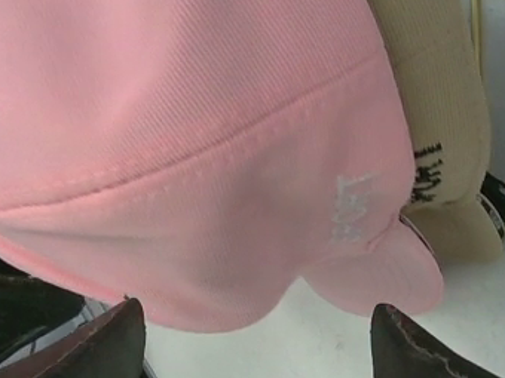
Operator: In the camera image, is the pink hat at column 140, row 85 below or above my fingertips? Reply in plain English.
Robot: The pink hat at column 140, row 85 appears above the fingertips in the camera image.
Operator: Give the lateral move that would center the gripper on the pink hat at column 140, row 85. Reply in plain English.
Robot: Lining my fingers up with the pink hat at column 140, row 85 takes a sideways move of 2.3 centimeters left.
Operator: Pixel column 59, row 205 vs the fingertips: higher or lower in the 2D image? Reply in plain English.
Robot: In the 2D image, pixel column 59, row 205 appears higher than the fingertips.
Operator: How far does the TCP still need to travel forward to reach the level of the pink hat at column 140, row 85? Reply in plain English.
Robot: The approach depth from the fingertips to the pink hat at column 140, row 85 is about 2.2 centimeters.
